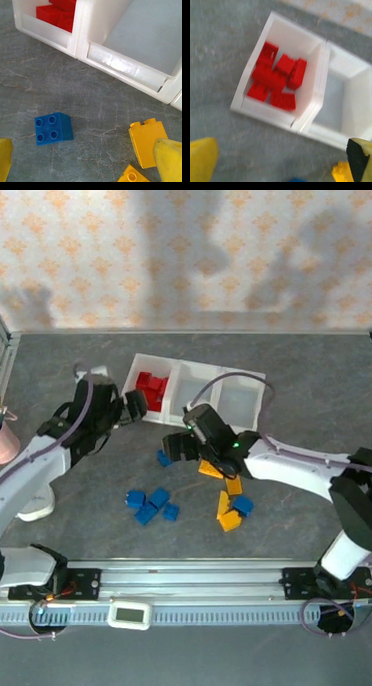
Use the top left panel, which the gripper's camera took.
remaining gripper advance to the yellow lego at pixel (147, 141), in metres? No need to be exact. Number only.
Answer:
0.04
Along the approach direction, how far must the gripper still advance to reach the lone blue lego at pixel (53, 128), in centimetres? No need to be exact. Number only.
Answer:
6
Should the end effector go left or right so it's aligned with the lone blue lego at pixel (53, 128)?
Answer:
left
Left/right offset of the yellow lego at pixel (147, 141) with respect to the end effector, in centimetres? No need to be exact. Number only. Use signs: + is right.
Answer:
+6
